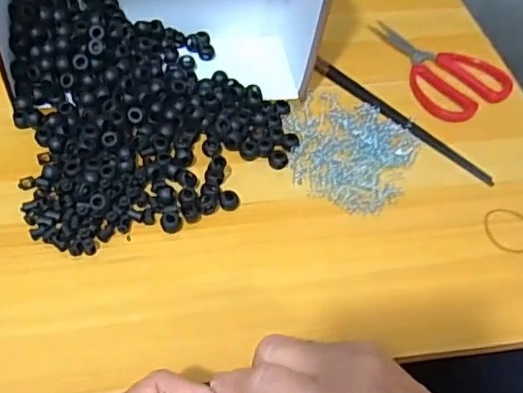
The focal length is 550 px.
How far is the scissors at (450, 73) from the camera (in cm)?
58.7
